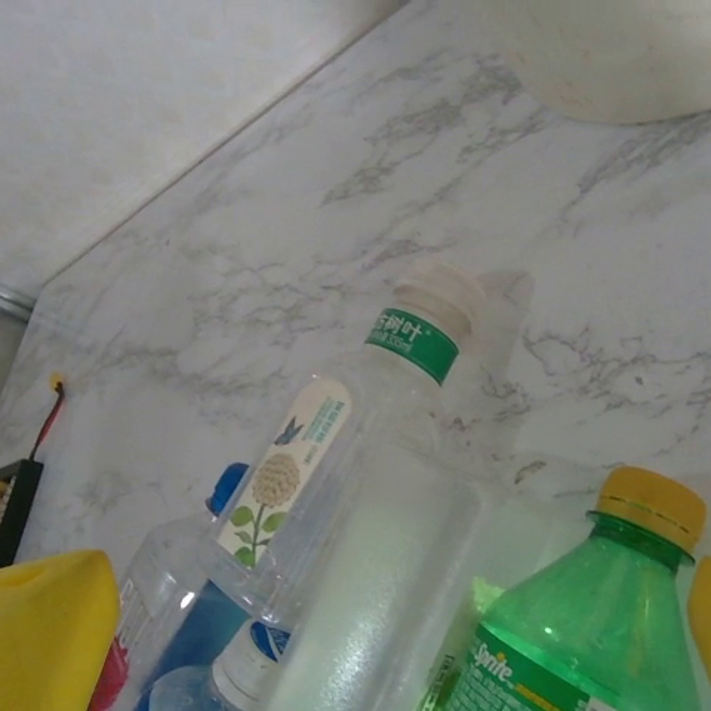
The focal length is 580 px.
If this photo were printed on thin paper, held up to a light and viewed from the back, on which side would the cap at pixel (642, 496) be: right or left?
Answer: left
Splitting the photo down the middle, which half would be wrong to throw away if the green bottle at pixel (585, 636) is needed, right or left?
Answer: right
